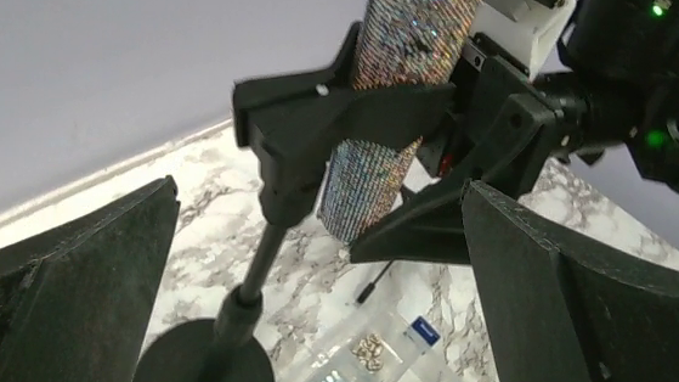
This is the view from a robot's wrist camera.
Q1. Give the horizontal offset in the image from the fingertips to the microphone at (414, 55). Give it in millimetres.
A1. Probably 35 millimeters right.

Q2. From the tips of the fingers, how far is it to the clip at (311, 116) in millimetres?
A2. Around 38 millimeters, I'd say.

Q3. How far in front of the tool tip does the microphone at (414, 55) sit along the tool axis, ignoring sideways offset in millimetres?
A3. Around 53 millimeters forward.

